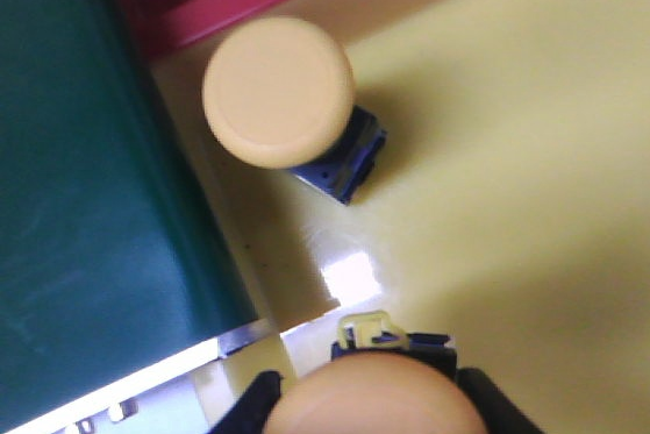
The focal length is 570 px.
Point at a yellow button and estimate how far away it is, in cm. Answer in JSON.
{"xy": [277, 94], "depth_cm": 14.4}
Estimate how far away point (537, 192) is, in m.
0.21
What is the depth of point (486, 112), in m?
0.22
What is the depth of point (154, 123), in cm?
16.0
